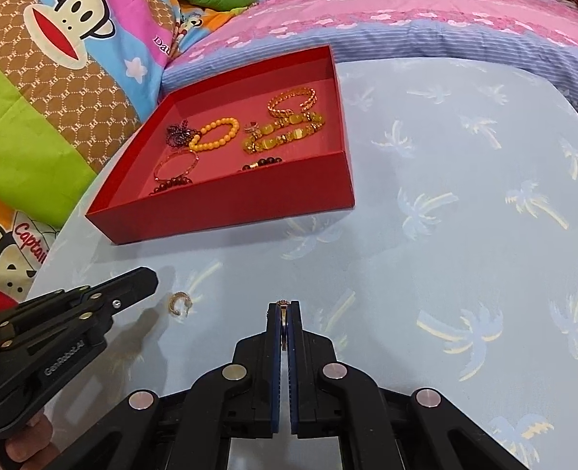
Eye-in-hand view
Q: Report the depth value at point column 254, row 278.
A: approximately 7.9 in
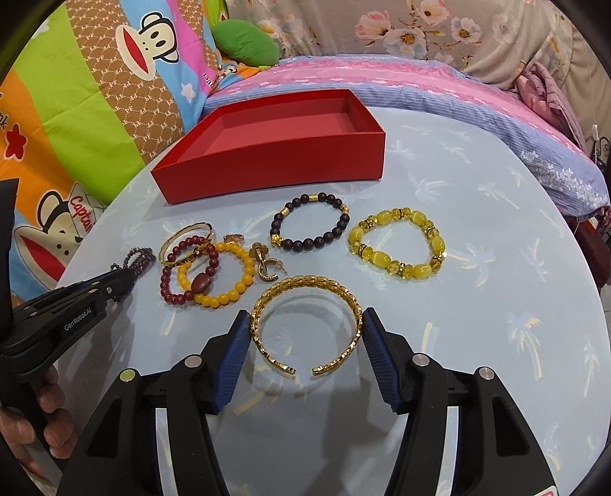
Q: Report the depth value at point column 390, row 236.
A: approximately 6.9 in
